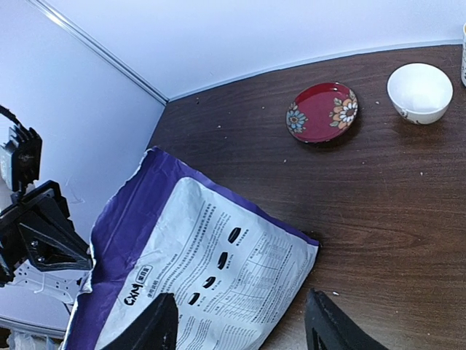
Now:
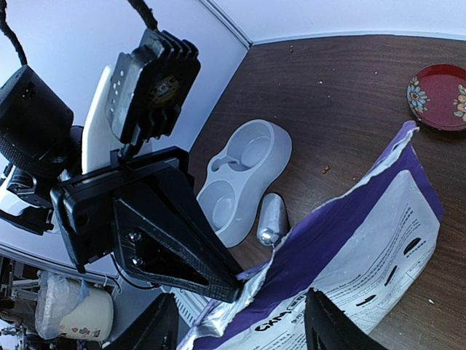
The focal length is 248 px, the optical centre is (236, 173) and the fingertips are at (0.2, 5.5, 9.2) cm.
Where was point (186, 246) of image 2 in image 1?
[58, 241]
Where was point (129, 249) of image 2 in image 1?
[34, 252]
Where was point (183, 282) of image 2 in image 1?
[66, 264]
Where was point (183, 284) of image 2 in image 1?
[66, 265]
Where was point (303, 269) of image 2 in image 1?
[127, 247]
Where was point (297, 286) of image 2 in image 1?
[129, 260]
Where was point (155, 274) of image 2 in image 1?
[52, 264]
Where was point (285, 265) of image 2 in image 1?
[108, 242]
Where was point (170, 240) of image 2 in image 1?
[50, 240]
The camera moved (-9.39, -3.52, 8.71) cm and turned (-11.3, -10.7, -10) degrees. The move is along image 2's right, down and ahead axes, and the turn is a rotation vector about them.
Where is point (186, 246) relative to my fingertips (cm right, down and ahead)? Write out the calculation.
In image 1: (58, 241)
Lens distortion: too large to triangulate
Depth by eye ≈ 11.7 cm
Right of the camera ≈ -2.5 cm
Down from the camera ≈ 3.6 cm
From the fingertips = (right, down, depth) - fingertips = (-2.5, 3.6, 11.7) - (0.2, 5.5, 9.2) = (-2.7, -1.9, 2.5) cm
Between the fingers? no
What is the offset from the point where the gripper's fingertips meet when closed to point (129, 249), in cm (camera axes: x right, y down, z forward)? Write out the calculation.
In image 1: (34, 252)
Lens distortion: too large to triangulate
Depth by eye ≈ 13.3 cm
Right of the camera ≈ -6.3 cm
Down from the camera ≈ 4.5 cm
From the fingertips = (right, down, depth) - fingertips = (-6.3, 4.5, 13.3) - (0.2, 5.5, 9.2) = (-6.5, -1.0, 4.1) cm
Between the fingers? no
